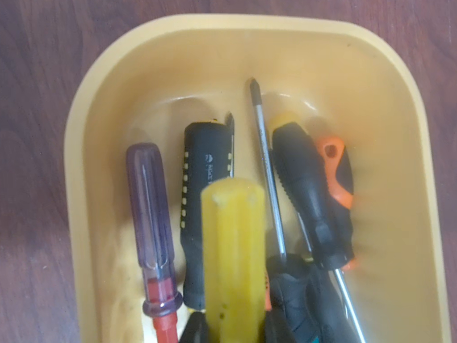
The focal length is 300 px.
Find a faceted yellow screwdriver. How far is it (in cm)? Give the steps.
Pixel: (233, 198)
Opposite edges: (205, 294), (264, 292)
Size in the image = sqrt((264 - 205)^2 + (294 - 292)^2) = 59 px
Actual size ≈ 1.4 cm
Depth = focal length * actual size / size in the image = 300 * 1.4 / 59 = 7.1 cm
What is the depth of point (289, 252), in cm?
18.7
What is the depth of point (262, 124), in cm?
18.2
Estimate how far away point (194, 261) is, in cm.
15.9
